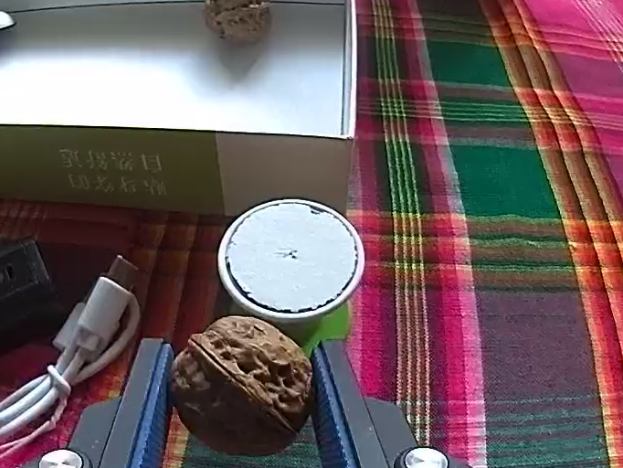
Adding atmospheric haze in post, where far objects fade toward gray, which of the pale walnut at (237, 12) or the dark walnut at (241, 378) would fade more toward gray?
the pale walnut

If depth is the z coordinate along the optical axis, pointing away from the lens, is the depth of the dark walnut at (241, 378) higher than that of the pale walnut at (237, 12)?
no

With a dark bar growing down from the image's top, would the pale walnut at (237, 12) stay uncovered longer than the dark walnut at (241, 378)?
no

